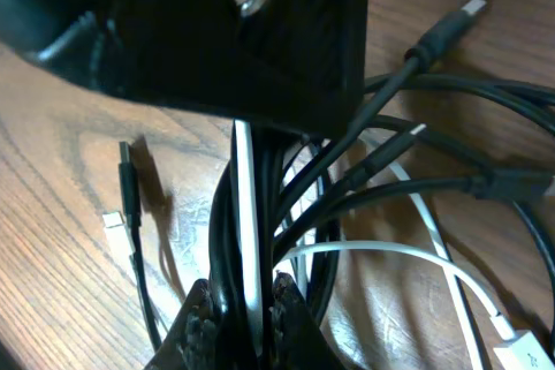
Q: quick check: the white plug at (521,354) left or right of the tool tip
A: right
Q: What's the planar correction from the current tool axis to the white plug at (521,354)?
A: right: 9.2 cm and down: 2.8 cm
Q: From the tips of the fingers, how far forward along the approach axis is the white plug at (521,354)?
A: 1.3 cm
